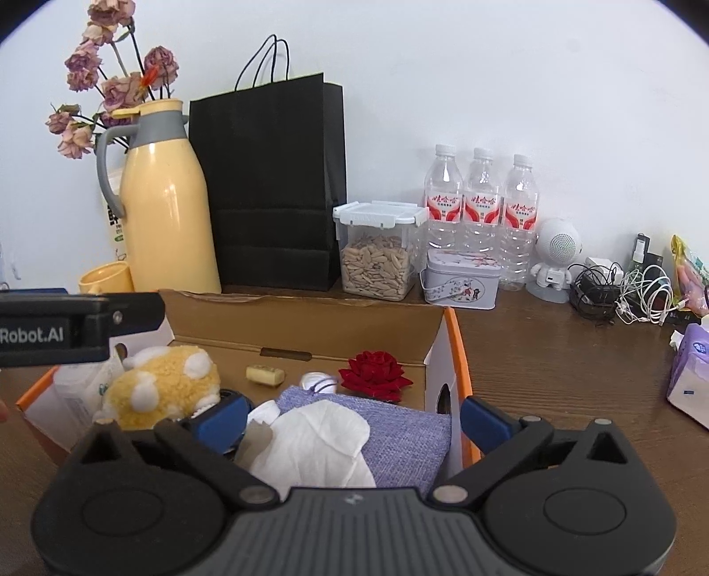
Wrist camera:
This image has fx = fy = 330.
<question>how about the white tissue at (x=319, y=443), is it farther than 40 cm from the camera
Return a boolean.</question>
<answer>false</answer>
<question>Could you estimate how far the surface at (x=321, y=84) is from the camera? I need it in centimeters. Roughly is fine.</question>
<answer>Maybe 36 cm.</answer>
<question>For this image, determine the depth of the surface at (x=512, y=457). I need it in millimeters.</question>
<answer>Close to 67 mm.</answer>
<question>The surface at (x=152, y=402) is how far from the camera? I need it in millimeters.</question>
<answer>Roughly 187 mm from the viewpoint.</answer>
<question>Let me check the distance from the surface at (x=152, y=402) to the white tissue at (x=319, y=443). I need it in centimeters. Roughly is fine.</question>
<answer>I get 12 cm.</answer>
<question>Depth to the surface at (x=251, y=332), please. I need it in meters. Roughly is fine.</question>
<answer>0.35 m from the camera.</answer>
